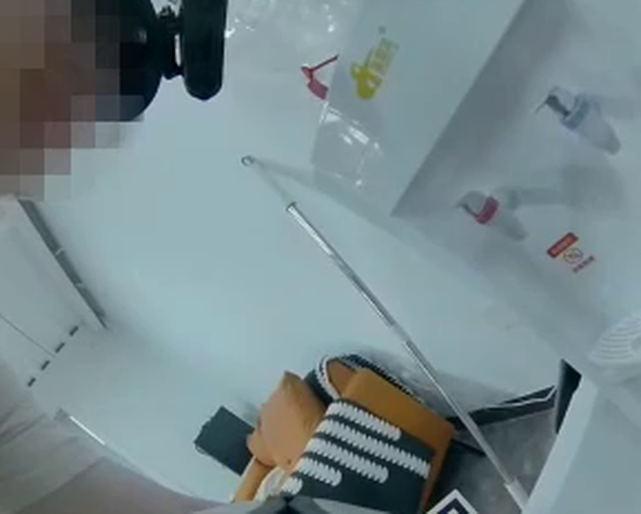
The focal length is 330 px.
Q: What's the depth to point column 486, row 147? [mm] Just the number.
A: 276
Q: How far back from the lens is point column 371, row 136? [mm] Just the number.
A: 309
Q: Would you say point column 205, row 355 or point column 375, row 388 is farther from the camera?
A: point column 205, row 355
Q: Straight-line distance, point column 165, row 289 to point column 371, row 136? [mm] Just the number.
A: 1637
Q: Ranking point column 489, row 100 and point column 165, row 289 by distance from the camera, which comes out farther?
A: point column 165, row 289
